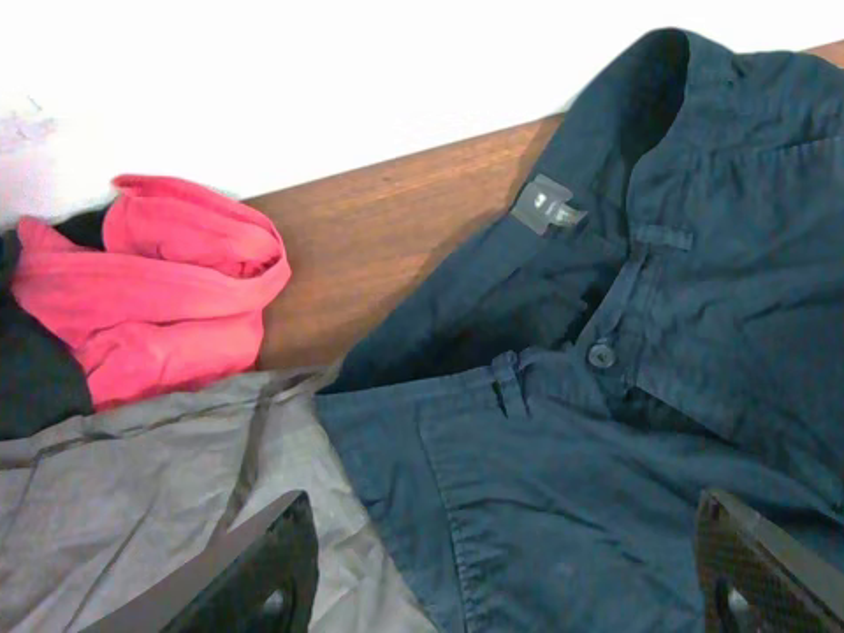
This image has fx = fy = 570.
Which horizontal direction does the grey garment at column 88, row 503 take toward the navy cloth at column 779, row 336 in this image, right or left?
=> right
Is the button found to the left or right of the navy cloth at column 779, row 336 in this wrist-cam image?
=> left
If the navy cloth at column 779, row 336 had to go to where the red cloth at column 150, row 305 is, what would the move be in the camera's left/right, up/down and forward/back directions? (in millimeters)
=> left: 424 mm, up: 21 mm, forward: 27 mm
